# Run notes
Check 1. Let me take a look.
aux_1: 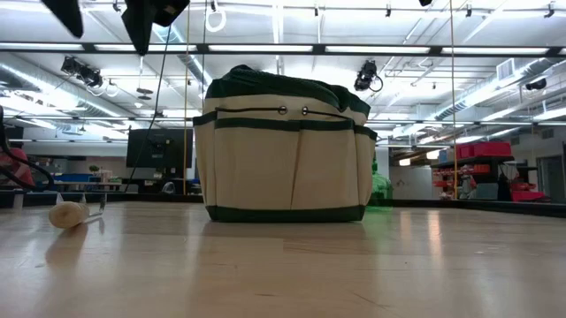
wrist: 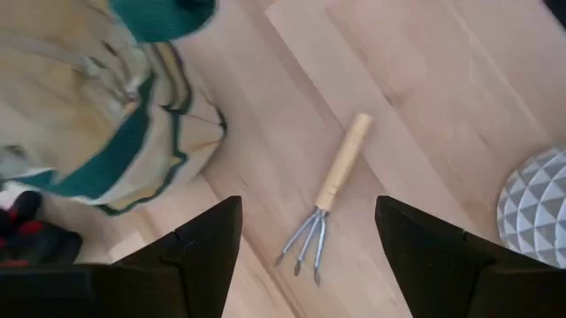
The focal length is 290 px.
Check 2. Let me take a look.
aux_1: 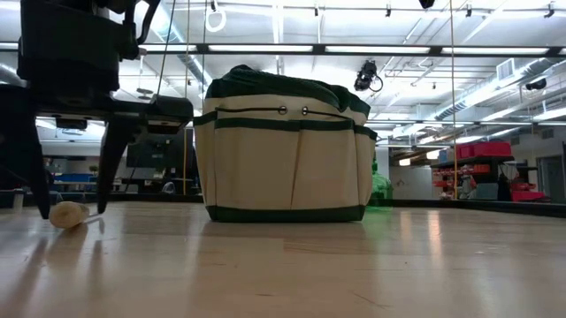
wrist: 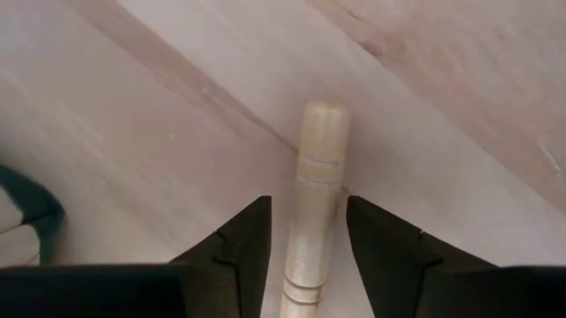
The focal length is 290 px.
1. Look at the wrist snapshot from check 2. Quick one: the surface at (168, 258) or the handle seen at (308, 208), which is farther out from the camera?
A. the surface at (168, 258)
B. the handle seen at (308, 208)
A
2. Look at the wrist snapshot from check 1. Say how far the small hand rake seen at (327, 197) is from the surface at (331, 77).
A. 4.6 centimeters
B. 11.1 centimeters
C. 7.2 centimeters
B
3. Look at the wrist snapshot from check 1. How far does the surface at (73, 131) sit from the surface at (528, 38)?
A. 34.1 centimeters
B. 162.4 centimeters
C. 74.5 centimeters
A
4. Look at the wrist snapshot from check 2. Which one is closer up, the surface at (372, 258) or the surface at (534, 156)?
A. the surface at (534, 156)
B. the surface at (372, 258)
B
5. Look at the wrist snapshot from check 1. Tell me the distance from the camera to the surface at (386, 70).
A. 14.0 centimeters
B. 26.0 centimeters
B
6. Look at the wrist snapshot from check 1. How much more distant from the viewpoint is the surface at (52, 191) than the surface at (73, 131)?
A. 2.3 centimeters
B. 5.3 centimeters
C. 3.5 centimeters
A
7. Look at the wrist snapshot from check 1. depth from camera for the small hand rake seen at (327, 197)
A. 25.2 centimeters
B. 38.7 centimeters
A
